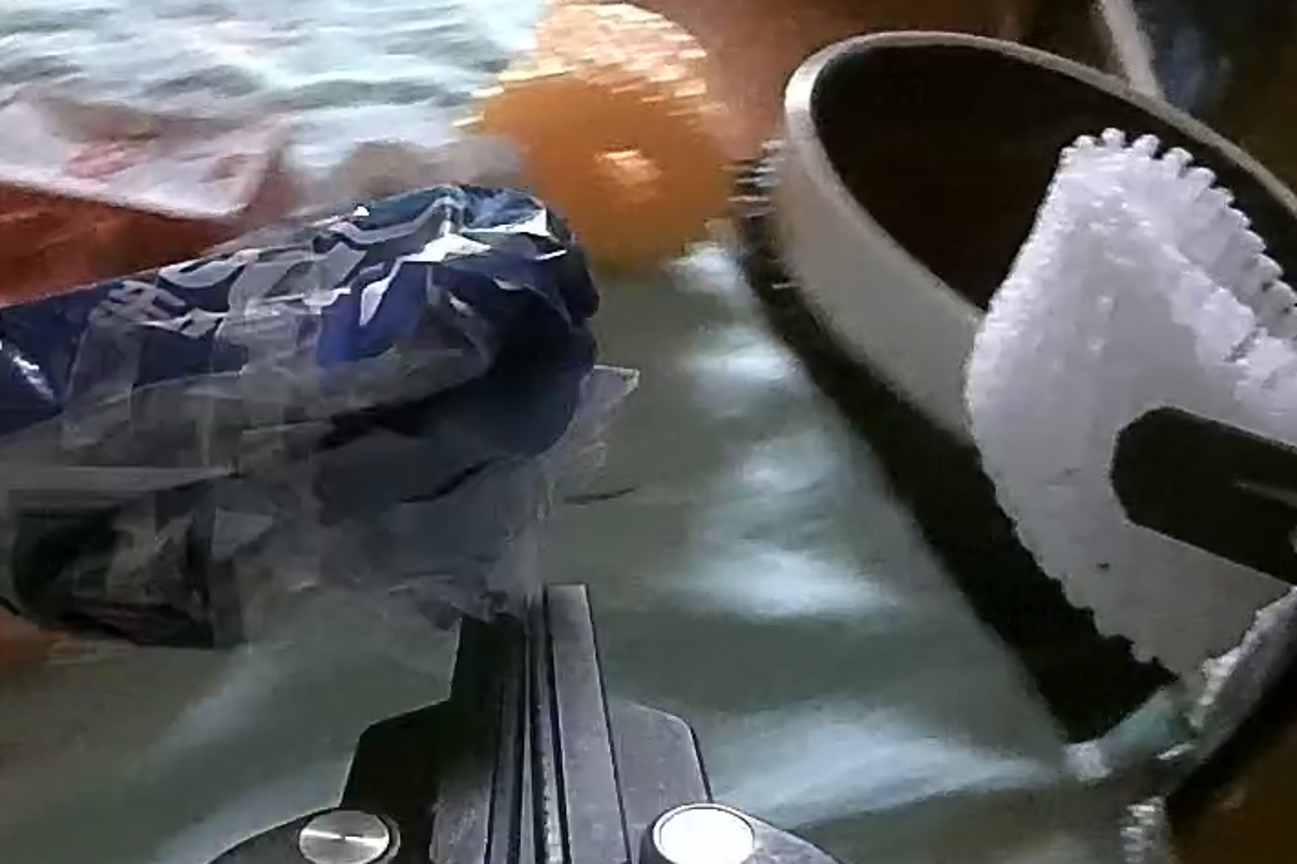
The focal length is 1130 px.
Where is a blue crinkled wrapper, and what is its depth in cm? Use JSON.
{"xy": [154, 457], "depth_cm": 10.9}
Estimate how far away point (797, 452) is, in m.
0.26
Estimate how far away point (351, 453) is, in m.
0.11
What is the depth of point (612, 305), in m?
0.29
